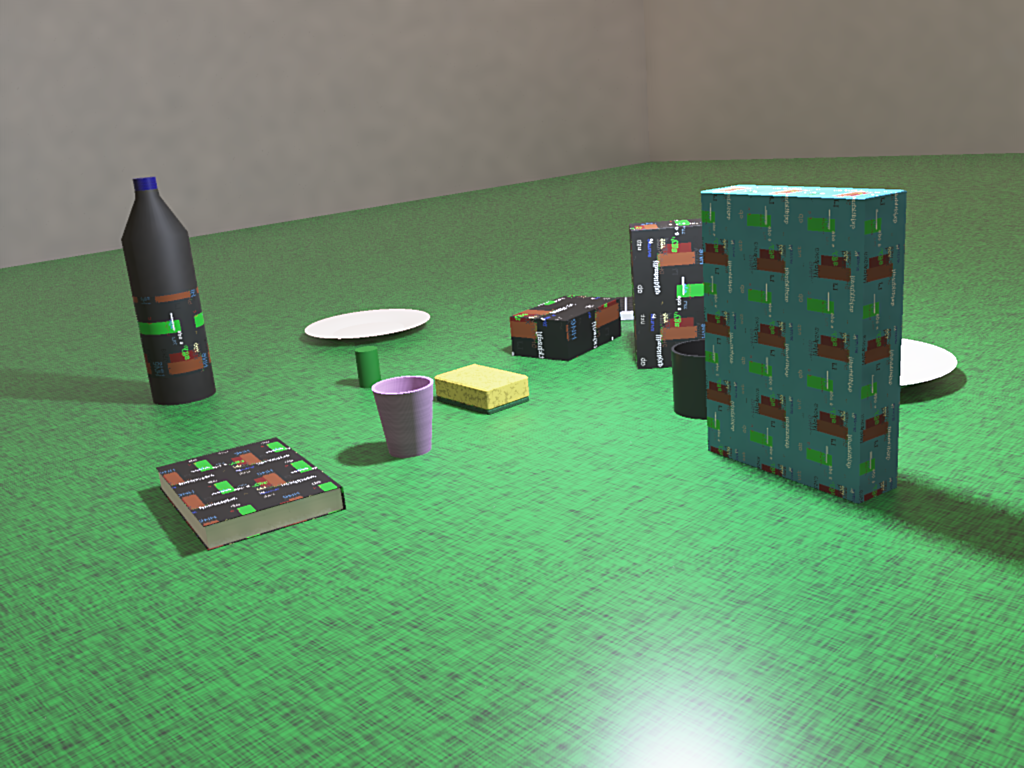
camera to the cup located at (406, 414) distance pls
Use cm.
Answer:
about 104 centimeters
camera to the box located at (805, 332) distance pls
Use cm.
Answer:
about 85 centimeters
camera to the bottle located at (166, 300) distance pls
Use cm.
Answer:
about 130 centimeters
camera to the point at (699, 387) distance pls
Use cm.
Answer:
about 109 centimeters
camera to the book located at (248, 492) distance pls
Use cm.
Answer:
about 93 centimeters
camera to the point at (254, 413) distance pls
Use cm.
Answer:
about 127 centimeters
